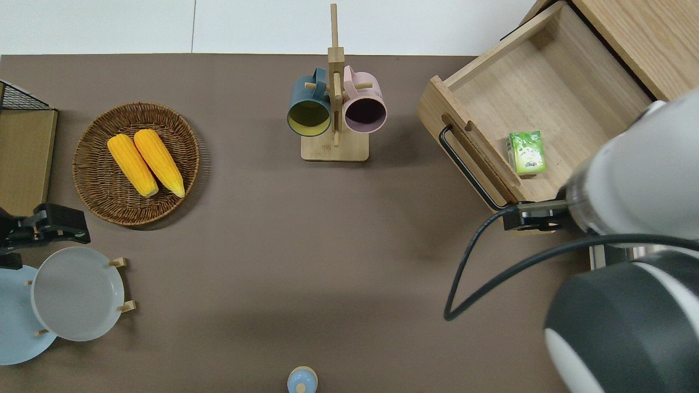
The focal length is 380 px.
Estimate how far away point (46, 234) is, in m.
0.46
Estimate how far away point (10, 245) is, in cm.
42.7
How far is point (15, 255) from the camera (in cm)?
50.8
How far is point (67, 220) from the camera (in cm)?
45.3
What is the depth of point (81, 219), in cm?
47.7
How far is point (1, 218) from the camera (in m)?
0.40
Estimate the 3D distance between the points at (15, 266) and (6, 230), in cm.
13.4
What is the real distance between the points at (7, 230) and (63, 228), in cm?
5.1
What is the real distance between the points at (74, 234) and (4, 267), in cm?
10.2
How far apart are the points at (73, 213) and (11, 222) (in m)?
0.06
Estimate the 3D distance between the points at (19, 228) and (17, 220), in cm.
1.0
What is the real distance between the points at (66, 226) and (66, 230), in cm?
1.0
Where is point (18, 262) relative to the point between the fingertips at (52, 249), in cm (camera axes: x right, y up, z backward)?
-3.8, -1.6, 1.0
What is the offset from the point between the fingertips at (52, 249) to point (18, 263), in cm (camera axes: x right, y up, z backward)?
-3.7, -1.8, 1.1
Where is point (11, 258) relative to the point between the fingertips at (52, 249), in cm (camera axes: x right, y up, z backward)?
-4.0, -1.0, 1.8
